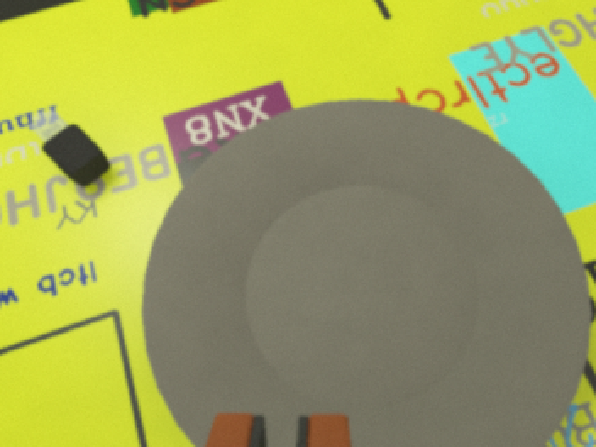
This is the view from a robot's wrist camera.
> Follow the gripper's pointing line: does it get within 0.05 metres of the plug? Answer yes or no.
No
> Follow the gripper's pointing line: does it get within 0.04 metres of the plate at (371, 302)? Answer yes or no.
Yes
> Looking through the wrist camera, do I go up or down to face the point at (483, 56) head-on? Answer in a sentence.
Judging by the wrist camera, the tool tip reaches alignment with the point at (483, 56) by moving up.
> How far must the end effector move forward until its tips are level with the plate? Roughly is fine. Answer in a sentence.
The approach depth from the fingertips to the plate is about 0.07 metres.
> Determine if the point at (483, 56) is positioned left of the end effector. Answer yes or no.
No
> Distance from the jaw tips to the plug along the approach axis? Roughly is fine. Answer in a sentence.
Looking down the gripper's axis, the fingertips are behind the plug by 0.12 metres.
